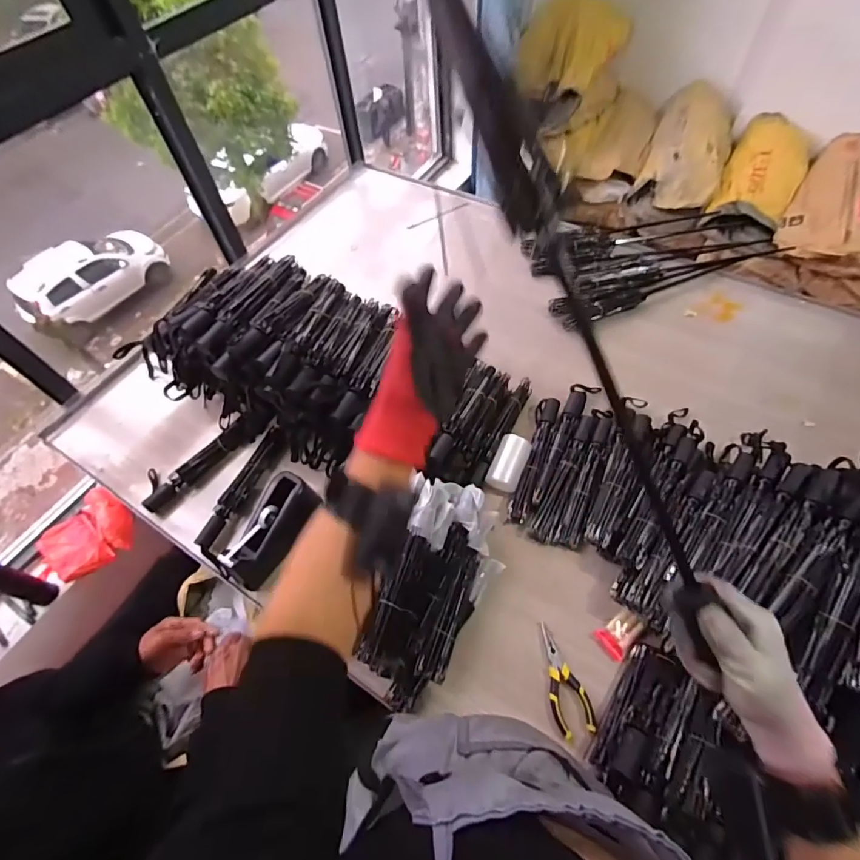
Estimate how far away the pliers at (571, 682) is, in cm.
72.1
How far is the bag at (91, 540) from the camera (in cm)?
131.2
